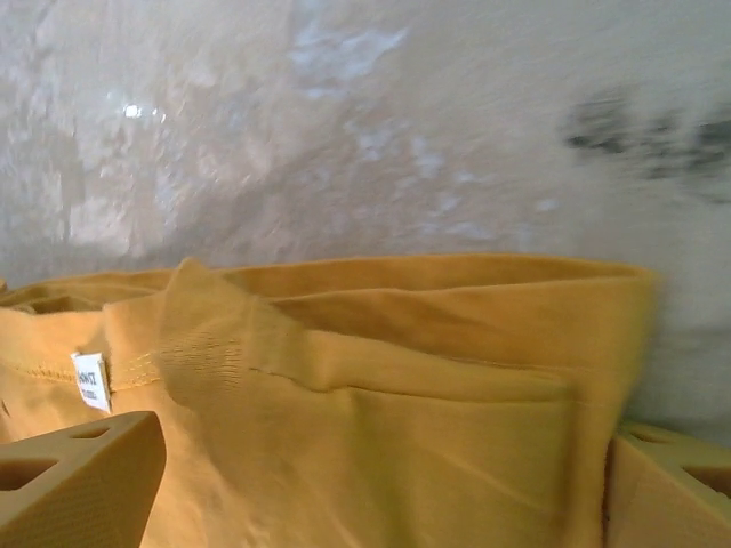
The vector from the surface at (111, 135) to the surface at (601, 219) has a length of 16.0 cm.
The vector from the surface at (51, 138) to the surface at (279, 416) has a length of 16.4 cm.
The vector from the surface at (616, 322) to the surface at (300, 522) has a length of 7.3 cm.
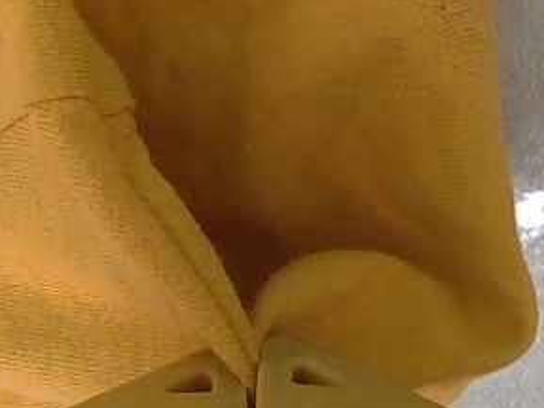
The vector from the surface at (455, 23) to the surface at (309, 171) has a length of 3.1 cm.
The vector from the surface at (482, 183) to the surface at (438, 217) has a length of 0.8 cm.
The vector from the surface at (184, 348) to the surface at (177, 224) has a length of 1.8 cm.
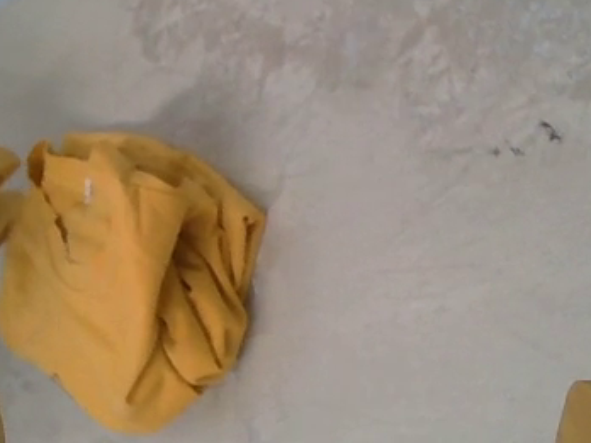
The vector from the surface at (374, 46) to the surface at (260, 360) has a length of 18.0 cm.
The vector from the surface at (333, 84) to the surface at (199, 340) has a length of 15.4 cm.
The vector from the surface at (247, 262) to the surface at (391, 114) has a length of 11.8 cm.
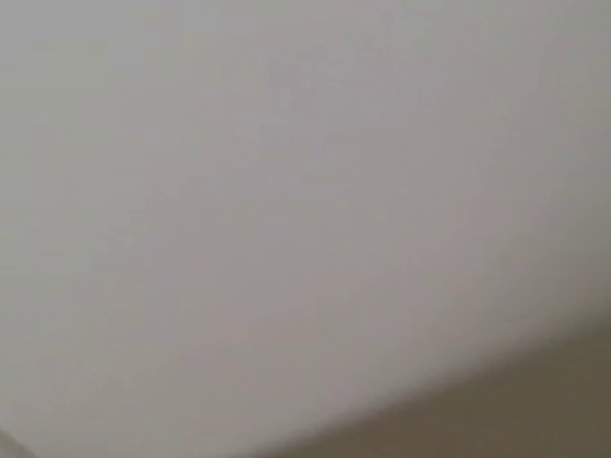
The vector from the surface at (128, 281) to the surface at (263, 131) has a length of 15.2 cm.
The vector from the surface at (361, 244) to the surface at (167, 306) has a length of 14.0 cm.
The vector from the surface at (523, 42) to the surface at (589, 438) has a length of 25.7 cm.
